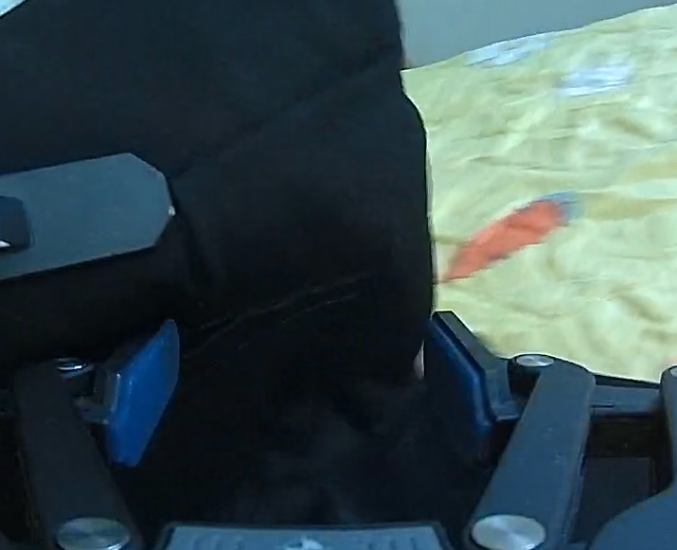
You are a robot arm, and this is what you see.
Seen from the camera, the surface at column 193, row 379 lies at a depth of 129 mm.
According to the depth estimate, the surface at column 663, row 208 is 363 mm from the camera.
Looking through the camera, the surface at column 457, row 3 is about 1518 mm away.
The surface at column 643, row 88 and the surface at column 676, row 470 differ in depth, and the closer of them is the surface at column 676, row 470.
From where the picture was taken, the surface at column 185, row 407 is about 127 mm away.
